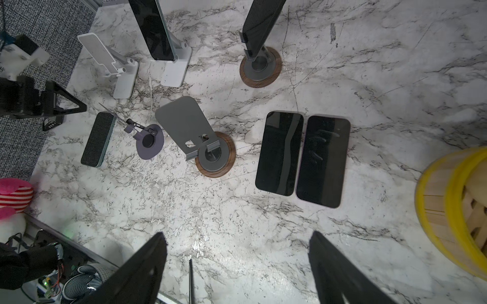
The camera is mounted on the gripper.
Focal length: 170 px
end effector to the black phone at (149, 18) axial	36 centimetres
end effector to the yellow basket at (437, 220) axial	10 centimetres
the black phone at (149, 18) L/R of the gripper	Left
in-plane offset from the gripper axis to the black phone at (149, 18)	18 centimetres to the left; 15 centimetres up
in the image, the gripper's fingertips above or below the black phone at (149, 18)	Below
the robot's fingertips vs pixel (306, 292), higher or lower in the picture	Higher
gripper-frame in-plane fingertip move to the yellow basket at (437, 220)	26 centimetres to the right; 9 centimetres down
